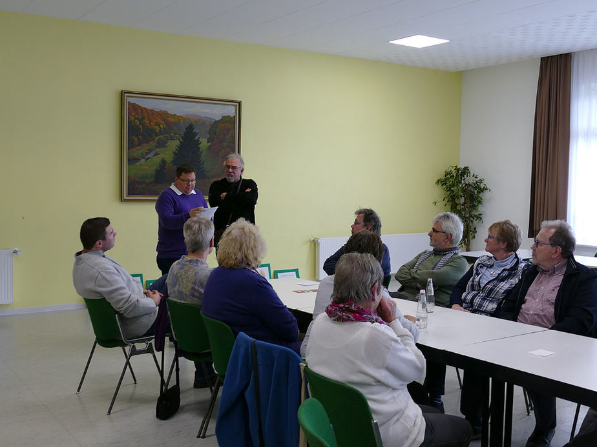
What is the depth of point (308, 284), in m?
4.812
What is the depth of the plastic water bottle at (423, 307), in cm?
325.0
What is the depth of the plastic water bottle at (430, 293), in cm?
360.0
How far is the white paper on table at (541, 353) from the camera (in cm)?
272.9
